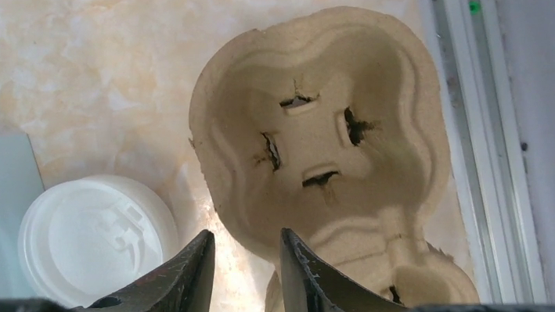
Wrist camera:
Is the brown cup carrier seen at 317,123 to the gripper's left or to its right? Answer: right
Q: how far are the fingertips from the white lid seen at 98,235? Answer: 11.7 centimeters
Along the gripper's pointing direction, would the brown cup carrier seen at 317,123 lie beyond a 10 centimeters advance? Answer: no
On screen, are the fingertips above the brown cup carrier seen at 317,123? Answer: no
